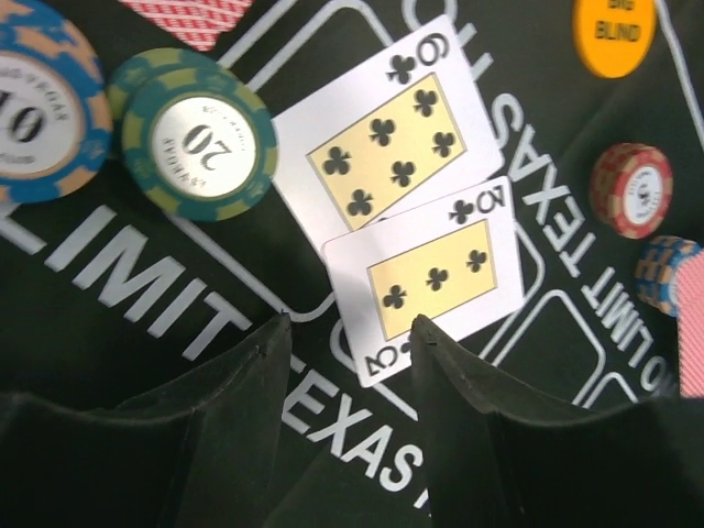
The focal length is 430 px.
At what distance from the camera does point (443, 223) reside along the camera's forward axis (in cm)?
17.3

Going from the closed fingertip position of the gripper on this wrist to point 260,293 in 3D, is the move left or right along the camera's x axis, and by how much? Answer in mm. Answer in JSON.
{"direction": "left", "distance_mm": 30}

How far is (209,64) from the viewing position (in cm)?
11.9

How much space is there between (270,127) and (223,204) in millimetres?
25

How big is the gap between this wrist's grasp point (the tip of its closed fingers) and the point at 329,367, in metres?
0.025

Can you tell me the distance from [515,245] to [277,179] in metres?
0.112

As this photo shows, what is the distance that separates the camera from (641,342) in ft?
0.827

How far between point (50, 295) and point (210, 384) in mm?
69

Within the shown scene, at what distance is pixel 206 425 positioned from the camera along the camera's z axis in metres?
0.066

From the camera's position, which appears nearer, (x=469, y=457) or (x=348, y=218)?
(x=469, y=457)

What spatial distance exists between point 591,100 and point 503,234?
0.247 feet

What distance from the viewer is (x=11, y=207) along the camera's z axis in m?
0.113

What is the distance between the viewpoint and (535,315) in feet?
0.681

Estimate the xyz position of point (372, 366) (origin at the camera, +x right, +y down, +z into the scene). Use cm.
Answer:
(0.8, 3.9, 17.3)

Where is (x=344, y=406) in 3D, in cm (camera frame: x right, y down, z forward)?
(-0.3, 5.5, 17.1)

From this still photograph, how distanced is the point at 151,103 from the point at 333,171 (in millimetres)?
61

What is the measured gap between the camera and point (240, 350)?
10.8 centimetres

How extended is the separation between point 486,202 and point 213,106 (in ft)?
0.378

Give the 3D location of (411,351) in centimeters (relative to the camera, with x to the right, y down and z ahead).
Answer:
(2.0, 2.7, 14.3)

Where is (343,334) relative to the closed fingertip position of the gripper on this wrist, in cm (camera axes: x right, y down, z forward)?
(-0.2, 0.6, 1.5)

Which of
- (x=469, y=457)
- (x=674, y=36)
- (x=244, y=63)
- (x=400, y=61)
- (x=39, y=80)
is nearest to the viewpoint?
(x=469, y=457)

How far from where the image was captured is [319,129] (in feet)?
0.472

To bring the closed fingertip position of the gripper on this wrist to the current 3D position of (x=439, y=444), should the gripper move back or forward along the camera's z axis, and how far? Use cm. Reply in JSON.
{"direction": "back", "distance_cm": 5.1}

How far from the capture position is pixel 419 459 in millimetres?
195

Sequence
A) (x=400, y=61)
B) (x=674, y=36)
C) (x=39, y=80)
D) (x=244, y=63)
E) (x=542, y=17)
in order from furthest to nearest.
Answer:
(x=674, y=36) → (x=542, y=17) → (x=400, y=61) → (x=244, y=63) → (x=39, y=80)

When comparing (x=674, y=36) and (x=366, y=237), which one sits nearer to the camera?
(x=366, y=237)

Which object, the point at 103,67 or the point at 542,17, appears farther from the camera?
the point at 542,17
